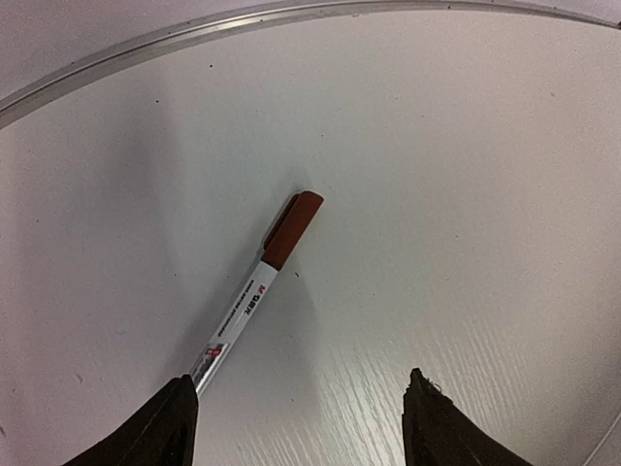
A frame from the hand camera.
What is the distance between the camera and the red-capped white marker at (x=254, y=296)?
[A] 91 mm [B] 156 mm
B

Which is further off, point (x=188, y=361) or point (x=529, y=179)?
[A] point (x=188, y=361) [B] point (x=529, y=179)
B

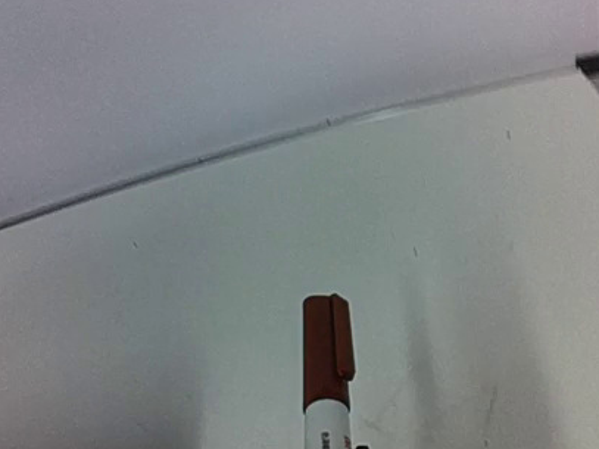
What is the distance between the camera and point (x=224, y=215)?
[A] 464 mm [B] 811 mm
A

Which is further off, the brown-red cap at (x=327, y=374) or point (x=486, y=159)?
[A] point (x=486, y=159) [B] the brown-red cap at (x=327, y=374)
A

